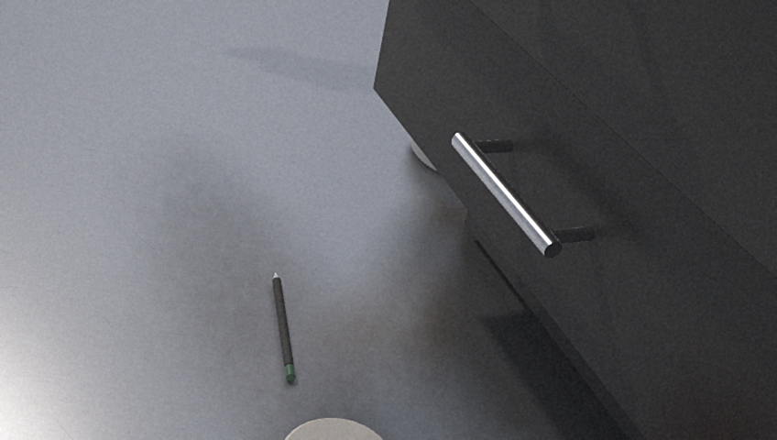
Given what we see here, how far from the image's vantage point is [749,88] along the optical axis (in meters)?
0.34

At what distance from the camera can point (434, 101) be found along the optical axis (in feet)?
2.13

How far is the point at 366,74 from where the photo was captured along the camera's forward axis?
1.14 metres

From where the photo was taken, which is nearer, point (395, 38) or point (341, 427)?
point (341, 427)

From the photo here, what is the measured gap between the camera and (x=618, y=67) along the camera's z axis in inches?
16.24

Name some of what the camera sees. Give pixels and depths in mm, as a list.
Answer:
- pen (283, 329): 720 mm

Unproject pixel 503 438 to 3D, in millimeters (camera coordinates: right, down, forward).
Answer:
(84, 160, 675)

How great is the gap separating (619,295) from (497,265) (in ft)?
1.23

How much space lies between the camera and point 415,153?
3.255ft

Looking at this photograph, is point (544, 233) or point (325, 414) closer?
point (544, 233)

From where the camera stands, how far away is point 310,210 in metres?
0.88

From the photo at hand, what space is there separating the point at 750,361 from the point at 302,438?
0.719 feet

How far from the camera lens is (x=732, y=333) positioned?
410 mm

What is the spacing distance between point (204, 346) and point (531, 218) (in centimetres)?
31.5

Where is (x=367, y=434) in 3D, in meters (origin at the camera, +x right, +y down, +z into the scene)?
(-0.011, 0.112, 0.481)

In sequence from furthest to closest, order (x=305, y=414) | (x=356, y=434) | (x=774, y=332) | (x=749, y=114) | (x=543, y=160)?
(x=305, y=414) → (x=543, y=160) → (x=356, y=434) → (x=774, y=332) → (x=749, y=114)

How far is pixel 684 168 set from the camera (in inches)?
14.93

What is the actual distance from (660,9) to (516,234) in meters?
0.21
